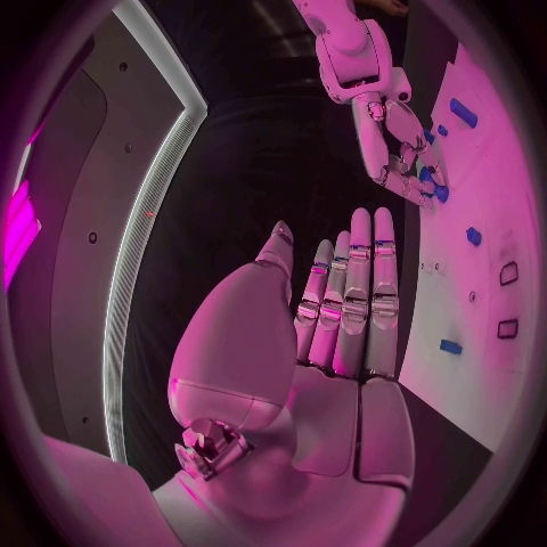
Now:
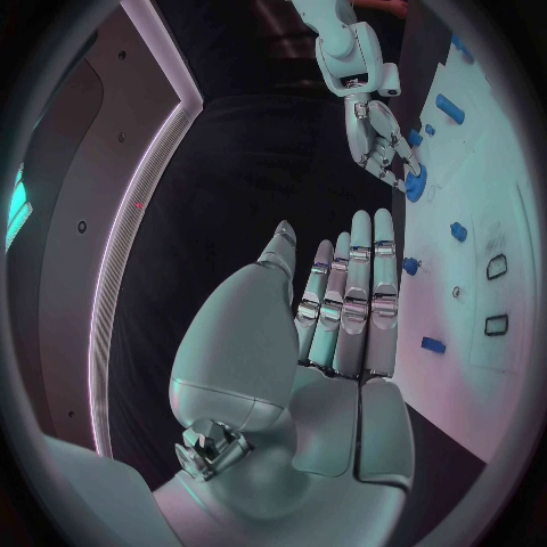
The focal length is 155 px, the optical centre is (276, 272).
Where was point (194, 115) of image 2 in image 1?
[199, 121]
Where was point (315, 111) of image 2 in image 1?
[320, 110]
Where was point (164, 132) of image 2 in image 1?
[170, 140]
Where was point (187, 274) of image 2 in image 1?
[199, 280]
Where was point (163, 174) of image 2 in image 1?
[171, 182]
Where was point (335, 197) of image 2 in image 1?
[346, 197]
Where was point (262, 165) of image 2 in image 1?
[271, 168]
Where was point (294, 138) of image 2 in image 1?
[301, 139]
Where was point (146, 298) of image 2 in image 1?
[158, 305]
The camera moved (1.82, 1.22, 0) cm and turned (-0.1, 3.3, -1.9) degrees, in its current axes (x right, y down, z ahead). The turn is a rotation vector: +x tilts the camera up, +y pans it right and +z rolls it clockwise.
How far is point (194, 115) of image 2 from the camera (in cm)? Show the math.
Match in image 1: (199, 121)
Lens distortion: too large to triangulate
Depth by eye ≈ 124.4 cm
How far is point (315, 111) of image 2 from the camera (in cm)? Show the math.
Match in image 1: (320, 110)
Lens distortion: too large to triangulate
Depth by eye ≈ 89.5 cm
